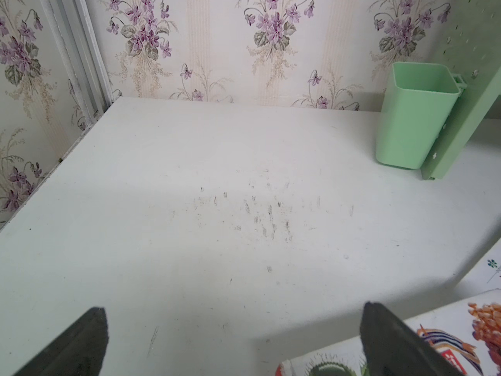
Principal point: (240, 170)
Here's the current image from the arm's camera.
Express the location of the small green cup relative to the camera as a 3D vector in centimeters, with the axes being x right, y down, z forward.
Answer:
19.1, -6.5, 29.0
What move, in centimeters along the camera axes (x right, y down, z forward), would bring the gripper's fingertips exactly to the green nature book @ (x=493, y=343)?
Answer:
16.8, 5.4, 7.6
